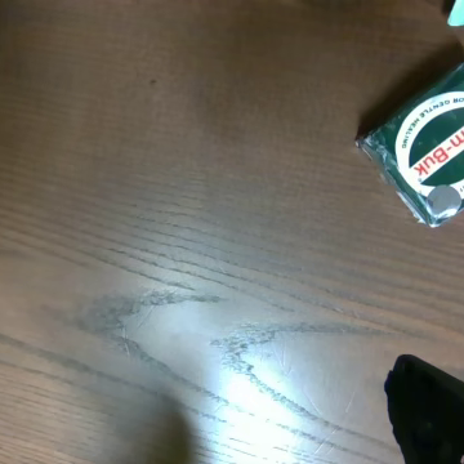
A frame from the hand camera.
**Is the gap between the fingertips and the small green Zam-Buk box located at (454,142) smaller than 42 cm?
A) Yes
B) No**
A

